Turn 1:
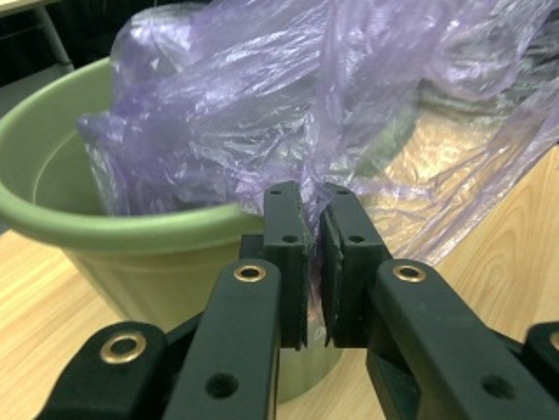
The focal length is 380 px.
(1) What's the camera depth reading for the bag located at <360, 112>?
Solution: Looks like 11.6 cm.
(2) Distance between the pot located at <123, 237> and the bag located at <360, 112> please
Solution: approx 8.4 cm
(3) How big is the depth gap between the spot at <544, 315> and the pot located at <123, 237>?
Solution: Just about 17.5 cm.
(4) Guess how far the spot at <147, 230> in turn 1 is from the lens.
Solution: Estimated at 12.1 cm.
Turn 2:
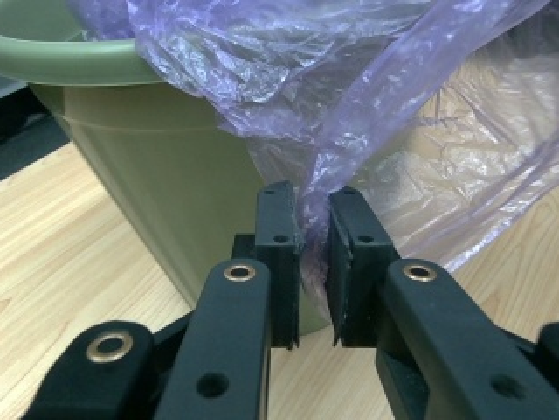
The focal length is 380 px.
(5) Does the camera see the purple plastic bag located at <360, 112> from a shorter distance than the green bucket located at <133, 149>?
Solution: yes
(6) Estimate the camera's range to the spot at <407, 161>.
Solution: I'd say 13.3 cm.
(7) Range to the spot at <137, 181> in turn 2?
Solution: The spot at <137, 181> in turn 2 sits about 14.6 cm away.
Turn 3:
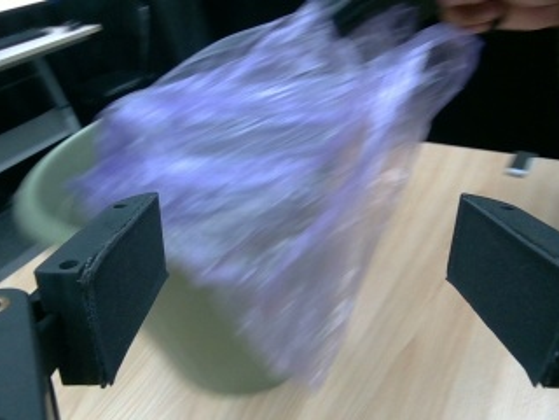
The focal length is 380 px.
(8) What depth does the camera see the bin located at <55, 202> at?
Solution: I'd say 26.2 cm.
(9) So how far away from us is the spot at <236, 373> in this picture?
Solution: 29.2 cm, roughly.
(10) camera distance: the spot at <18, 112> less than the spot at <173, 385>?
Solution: no
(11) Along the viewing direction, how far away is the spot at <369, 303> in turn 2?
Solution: Roughly 8.4 cm from the viewpoint.
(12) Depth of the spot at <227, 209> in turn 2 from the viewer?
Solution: That's 15.5 cm.
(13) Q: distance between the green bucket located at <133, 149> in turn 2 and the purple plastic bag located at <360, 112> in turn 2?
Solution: About 8.0 cm apart.
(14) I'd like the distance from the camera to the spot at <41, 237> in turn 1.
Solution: It's roughly 13.0 cm from the lens.
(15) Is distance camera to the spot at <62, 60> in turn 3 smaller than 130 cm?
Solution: no
